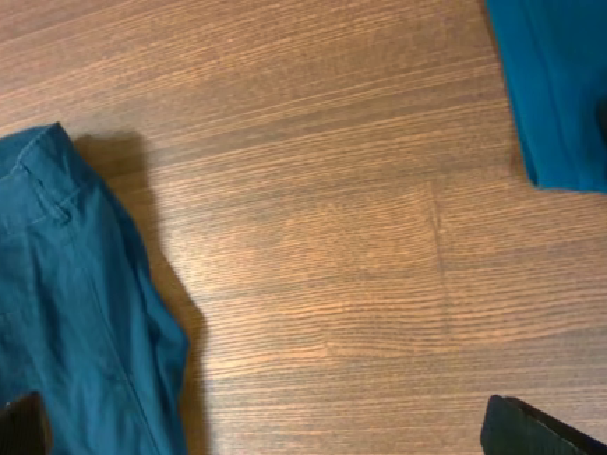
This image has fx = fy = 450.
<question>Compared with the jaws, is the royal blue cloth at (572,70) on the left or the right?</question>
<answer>Right, no doubt.</answer>
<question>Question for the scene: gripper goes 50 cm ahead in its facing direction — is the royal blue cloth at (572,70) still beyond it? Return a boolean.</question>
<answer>false</answer>
